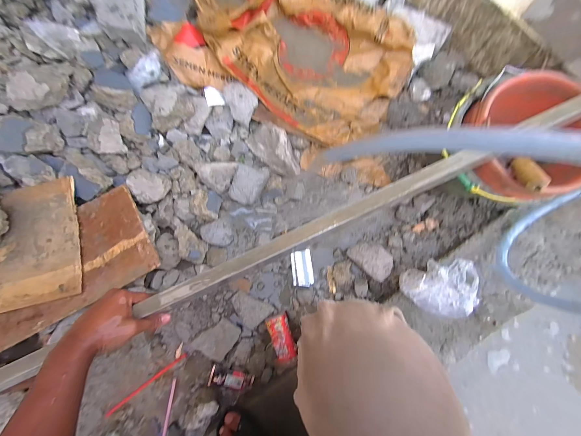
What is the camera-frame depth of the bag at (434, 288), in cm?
57.4
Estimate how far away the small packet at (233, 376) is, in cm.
64.9
